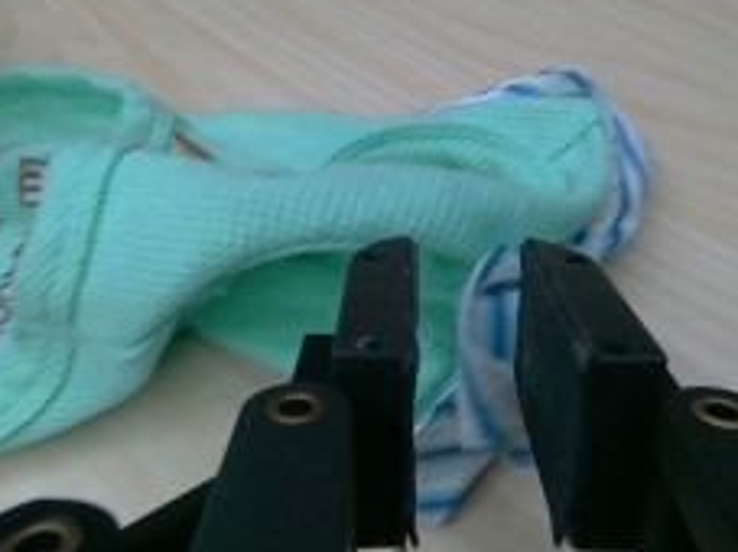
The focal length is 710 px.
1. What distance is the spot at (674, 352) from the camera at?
Roughly 191 millimetres from the viewpoint.
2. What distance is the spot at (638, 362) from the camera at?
Roughly 71 millimetres from the viewpoint.
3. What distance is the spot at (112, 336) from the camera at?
Roughly 167 millimetres from the viewpoint.
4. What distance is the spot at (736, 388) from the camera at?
Roughly 184 millimetres from the viewpoint.
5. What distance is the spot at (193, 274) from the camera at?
Roughly 157 millimetres from the viewpoint.
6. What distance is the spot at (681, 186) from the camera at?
Roughly 217 millimetres from the viewpoint.
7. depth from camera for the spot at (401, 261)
Roughly 97 millimetres from the viewpoint.
